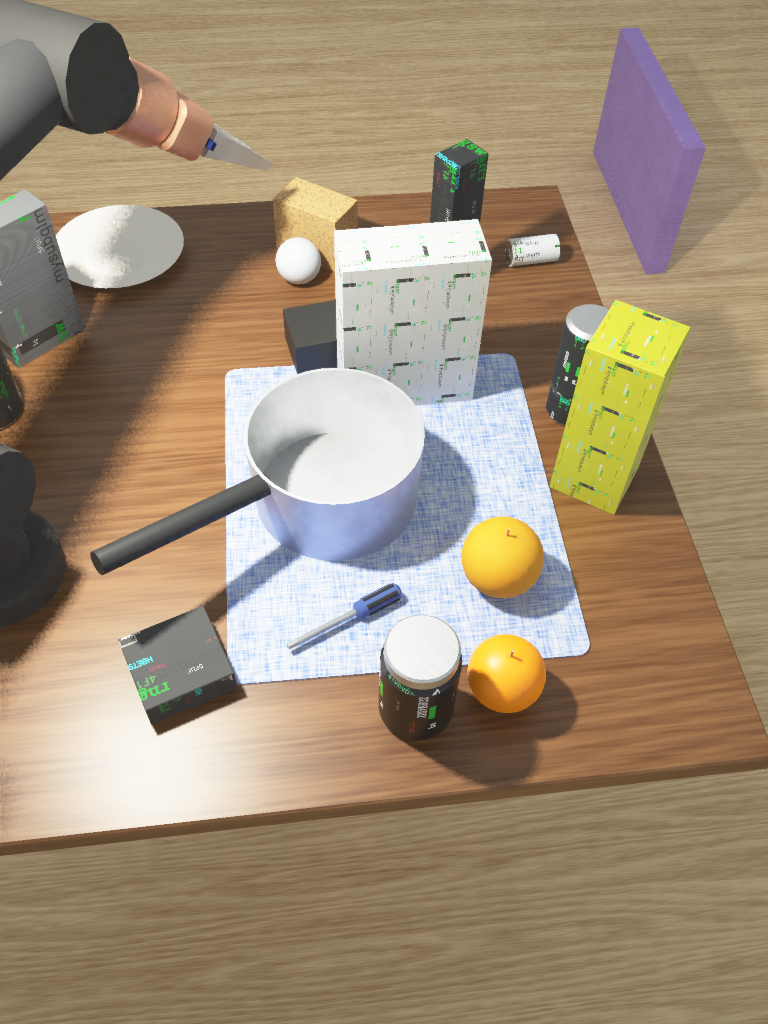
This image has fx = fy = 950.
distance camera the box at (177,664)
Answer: around 82.1 cm
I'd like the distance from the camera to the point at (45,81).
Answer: around 77.0 cm
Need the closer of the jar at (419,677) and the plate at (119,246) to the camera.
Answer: the jar
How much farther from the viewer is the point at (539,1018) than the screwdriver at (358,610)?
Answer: around 40.3 cm
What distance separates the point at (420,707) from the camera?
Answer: around 75.7 cm
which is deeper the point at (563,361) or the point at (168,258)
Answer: the point at (168,258)
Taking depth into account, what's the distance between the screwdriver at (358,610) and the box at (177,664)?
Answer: around 16.9 cm
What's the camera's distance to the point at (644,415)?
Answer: around 84.7 cm
